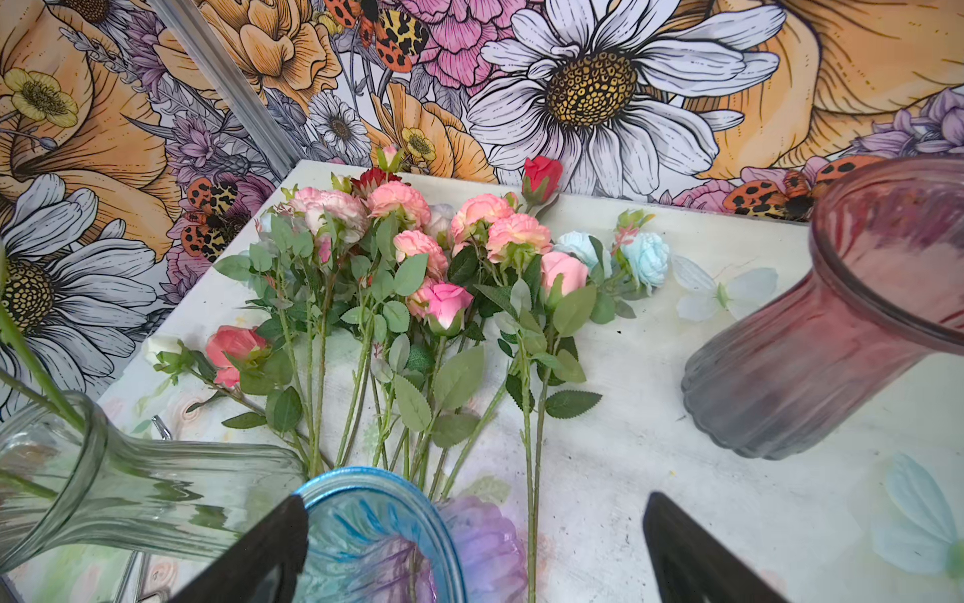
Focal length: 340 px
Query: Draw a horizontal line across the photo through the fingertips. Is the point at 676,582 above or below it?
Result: below
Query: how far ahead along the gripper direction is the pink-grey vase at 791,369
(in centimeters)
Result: 11.3 centimeters
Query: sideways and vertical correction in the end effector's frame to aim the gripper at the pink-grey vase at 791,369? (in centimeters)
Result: 19.7 centimeters right, 3.4 centimeters down
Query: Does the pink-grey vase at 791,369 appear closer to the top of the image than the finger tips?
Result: yes
